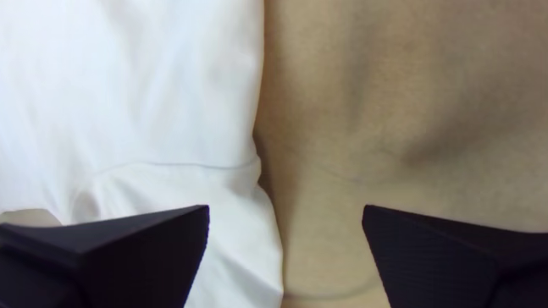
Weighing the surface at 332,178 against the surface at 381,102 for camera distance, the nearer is the surface at 381,102.
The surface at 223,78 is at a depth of 5.1 in.
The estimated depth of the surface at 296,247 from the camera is 6.3 in.
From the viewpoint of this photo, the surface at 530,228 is 4.6 in away.
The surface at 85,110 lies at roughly 6.4 in from the camera.
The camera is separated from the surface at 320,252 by 6.2 in.
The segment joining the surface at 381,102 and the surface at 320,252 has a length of 3.6 in.
